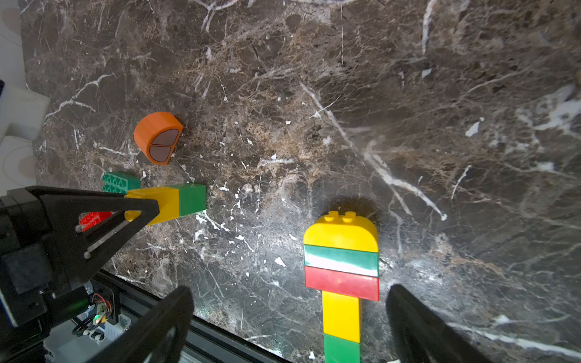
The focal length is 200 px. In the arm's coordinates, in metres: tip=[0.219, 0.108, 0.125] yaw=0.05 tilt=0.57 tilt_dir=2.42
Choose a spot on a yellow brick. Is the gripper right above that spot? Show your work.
Yellow brick: at (342, 306)
Spot straight below the gripper: (333, 236)
Gap right in the image: about 0.008 m
Gap up in the image: about -0.058 m
Image right, in the arm's axes = (cos(yaw), sin(yaw)) = (cos(0.05), sin(0.05)) = (0.999, 0.050)
Image up, in the arm's axes = (-sin(yaw), cos(yaw)) = (-0.050, 0.999)
Move = gap right * image right + gap up * image up = 0.008 * (0.999, 0.050) + (-0.058) * (-0.050, 0.999) = (0.011, -0.058) m
Goal = tip + move = (0.219, 0.108) + (0.011, -0.058) = (0.230, 0.050) m
Distance to move = sqrt(0.011^2 + (-0.058)^2) = 0.059 m
Lined up (within 0.02 m)? 0.059 >= 0.02, so no
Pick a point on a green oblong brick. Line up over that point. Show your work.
Green oblong brick: at (360, 262)
Spot straight below the gripper: (333, 236)
Gap right in the image: about 0.022 m
Gap up in the image: about -0.018 m
Image right, in the arm's axes = (cos(yaw), sin(yaw)) = (cos(0.05), sin(0.05)) = (0.999, 0.050)
Image up, in the arm's axes = (-sin(yaw), cos(yaw)) = (-0.050, 0.999)
Move = gap right * image right + gap up * image up = 0.022 * (0.999, 0.050) + (-0.018) * (-0.050, 0.999) = (0.023, -0.017) m
Goal = tip + move = (0.219, 0.108) + (0.023, -0.017) = (0.242, 0.091) m
Distance to move = sqrt(0.023^2 + (-0.017)^2) = 0.029 m
Already lined up (within 0.02 m)? 0.029 >= 0.02, so no
